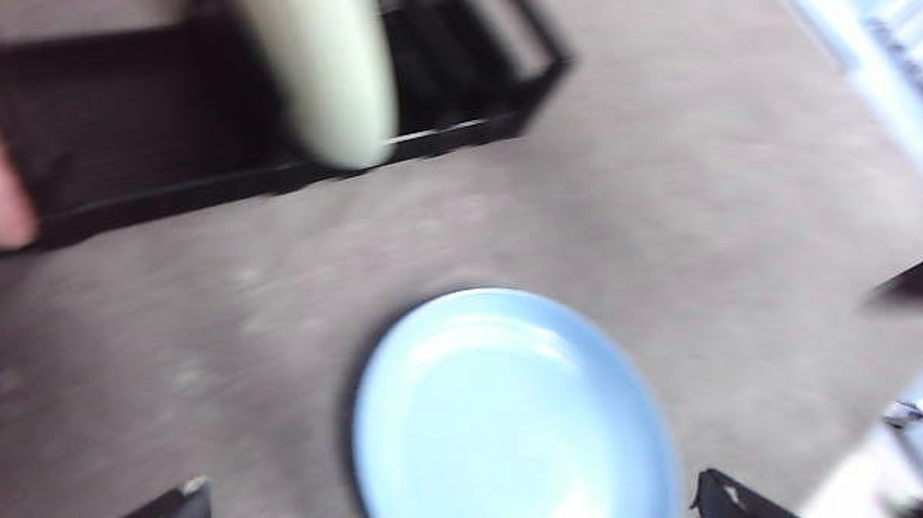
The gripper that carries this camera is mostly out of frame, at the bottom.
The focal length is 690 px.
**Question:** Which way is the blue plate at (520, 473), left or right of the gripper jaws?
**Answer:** right

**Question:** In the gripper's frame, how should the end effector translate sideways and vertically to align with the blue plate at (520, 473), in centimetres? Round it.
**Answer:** 4 centimetres to the right, 15 centimetres down

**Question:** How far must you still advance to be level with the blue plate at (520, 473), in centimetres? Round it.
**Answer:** roughly 24 centimetres

